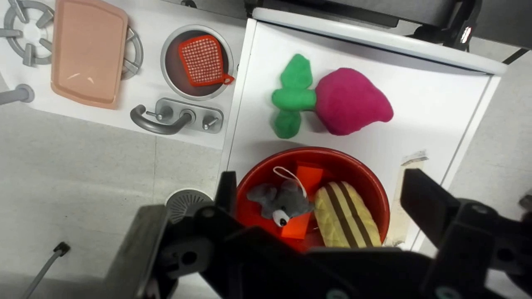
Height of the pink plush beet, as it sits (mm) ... 46
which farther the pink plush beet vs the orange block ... orange block
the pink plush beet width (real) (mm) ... 56
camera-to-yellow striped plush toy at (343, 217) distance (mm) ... 296
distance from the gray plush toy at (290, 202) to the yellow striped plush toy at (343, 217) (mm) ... 53
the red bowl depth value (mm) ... 310
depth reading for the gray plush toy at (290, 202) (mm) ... 305
